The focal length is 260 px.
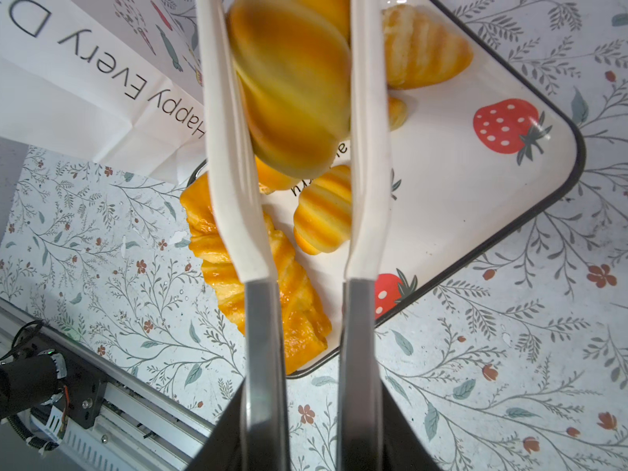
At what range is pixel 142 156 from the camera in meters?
0.289

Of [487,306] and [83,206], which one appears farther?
[83,206]

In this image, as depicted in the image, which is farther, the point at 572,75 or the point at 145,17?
the point at 145,17

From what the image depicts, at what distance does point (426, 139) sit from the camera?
0.870ft

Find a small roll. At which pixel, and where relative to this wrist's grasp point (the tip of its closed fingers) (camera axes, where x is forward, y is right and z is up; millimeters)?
[322, 208], offset (142, 9, 71)

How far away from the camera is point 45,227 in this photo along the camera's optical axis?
449 mm

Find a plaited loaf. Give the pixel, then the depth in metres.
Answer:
(302, 314), 0.247 metres

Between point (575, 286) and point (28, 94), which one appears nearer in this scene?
point (28, 94)

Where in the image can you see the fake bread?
[289,85]

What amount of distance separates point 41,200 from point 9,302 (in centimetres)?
17.7

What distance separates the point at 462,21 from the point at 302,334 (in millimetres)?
337

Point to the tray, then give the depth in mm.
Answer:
[510,195], 238 mm

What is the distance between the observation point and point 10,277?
0.466 meters

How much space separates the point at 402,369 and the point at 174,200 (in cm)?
34.4

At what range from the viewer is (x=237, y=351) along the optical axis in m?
0.314

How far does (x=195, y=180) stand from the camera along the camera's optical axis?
1.116 ft

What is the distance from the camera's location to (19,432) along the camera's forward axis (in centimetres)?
39.8

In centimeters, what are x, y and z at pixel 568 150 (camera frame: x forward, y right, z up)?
(22.0, 21.4, 6.7)

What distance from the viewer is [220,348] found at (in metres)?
0.321

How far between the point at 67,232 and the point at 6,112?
0.978 feet

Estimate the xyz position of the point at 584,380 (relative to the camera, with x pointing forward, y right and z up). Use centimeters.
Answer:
(21.5, 21.8, -11.0)
